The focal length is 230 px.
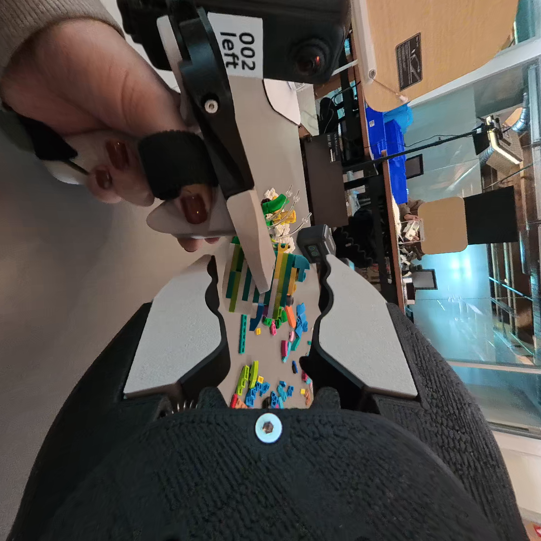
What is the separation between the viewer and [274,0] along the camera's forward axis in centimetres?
11.7

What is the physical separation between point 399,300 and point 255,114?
1.60m

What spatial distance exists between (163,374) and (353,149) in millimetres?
1974

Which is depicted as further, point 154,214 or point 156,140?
point 154,214

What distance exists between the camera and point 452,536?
0.121ft

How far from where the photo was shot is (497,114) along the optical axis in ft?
9.86

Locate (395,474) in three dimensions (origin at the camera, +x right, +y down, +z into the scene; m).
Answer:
(0.024, 0.039, 0.043)

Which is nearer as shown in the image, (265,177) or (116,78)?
(116,78)

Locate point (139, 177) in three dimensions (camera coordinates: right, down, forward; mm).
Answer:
(-69, -49, 120)

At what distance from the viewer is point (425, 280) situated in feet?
7.79

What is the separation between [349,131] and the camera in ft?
5.31

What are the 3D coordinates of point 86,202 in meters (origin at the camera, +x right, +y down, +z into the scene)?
(-0.128, -0.047, 0.158)

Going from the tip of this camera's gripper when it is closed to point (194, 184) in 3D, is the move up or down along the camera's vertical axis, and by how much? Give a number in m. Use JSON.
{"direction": "up", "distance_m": 0.032}

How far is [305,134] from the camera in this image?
0.61m

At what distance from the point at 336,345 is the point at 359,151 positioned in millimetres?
1920

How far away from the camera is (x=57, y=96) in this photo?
10.2 centimetres

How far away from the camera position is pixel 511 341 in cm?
306.2

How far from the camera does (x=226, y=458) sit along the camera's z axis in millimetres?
45

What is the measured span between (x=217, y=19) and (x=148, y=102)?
0.07m

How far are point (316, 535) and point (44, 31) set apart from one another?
17.2cm

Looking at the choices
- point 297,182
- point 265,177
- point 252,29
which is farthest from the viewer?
point 297,182

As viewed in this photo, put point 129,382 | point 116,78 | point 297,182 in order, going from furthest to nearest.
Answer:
point 297,182, point 116,78, point 129,382

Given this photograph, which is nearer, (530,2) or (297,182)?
(297,182)

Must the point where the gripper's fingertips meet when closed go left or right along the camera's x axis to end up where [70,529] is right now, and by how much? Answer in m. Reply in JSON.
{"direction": "left", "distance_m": 0.032}

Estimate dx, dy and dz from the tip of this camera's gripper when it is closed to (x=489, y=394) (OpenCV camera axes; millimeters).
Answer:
(3621, 2053, 3611)

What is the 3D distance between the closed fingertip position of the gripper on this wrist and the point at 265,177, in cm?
27.7

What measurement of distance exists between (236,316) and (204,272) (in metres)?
0.18
